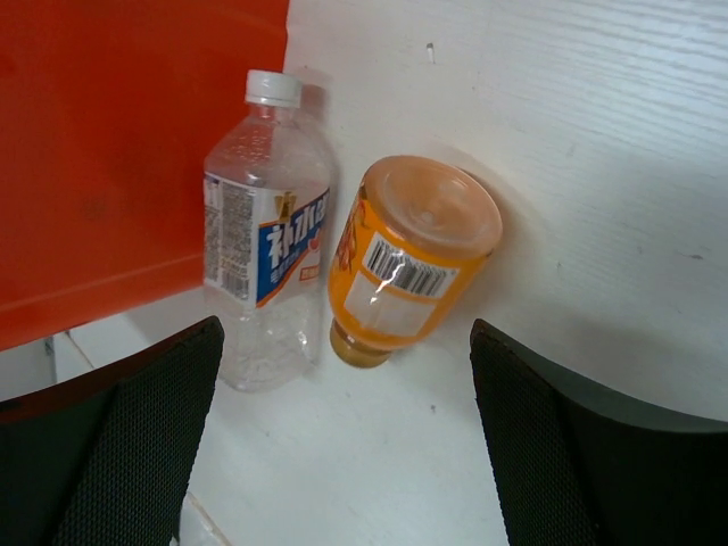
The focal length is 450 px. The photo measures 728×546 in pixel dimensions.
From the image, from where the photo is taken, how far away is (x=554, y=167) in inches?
7.81

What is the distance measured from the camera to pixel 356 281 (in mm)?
197

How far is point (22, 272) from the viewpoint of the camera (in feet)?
0.73

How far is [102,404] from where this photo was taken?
0.270ft

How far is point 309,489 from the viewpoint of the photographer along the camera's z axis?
0.38m

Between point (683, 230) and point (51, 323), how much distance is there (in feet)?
1.03

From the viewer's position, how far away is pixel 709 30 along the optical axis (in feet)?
0.51

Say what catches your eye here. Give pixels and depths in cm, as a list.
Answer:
- bin (124, 148): 23.3 cm

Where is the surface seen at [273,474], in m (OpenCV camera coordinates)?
(-0.084, 0.180, 0.409)

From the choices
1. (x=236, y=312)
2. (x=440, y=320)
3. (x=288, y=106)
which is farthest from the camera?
(x=236, y=312)

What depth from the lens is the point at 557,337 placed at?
0.21 metres

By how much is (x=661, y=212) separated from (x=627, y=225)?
0.01m

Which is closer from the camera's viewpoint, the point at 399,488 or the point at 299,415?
the point at 399,488

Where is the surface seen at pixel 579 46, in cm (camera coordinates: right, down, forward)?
(8.9, -9.6, 18.1)

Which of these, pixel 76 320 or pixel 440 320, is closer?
pixel 440 320

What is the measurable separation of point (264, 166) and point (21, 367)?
0.78m

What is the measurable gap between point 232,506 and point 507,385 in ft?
1.53

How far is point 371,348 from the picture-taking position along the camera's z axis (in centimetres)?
23.6
